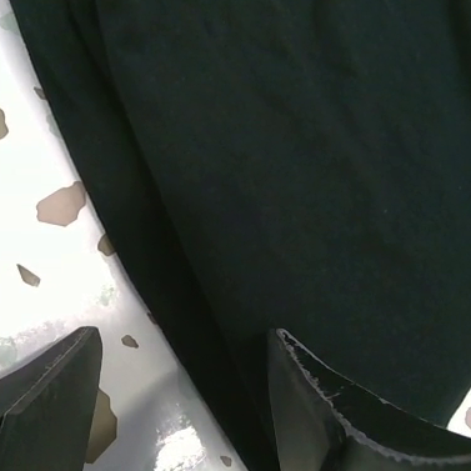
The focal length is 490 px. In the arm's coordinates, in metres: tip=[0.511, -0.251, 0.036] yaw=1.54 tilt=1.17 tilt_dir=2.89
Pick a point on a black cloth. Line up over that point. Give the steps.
Black cloth: at (274, 116)
Going straight down, the gripper lands at: (154, 344)
Error right in the image ≈ 0.039 m
Error up in the image ≈ 0.087 m
Image right, in the arm's axes = (cos(yaw), sin(yaw)) = (cos(1.54), sin(1.54)) = (0.031, 1.000)
Image up, in the arm's axes = (-sin(yaw), cos(yaw)) = (-1.000, 0.031)
Move = error right × image right + error up × image up = 0.039 × (0.031, 1.000) + 0.087 × (-1.000, 0.031) = (-0.086, 0.042) m
Goal = tip + move = (0.511, -0.251) + (-0.086, 0.042) = (0.425, -0.209) m
Distance to move = √((-0.086)² + 0.042²) = 0.096 m
Lined up to begin with (within 0.02 m)? 0.096 ≥ 0.02, so no
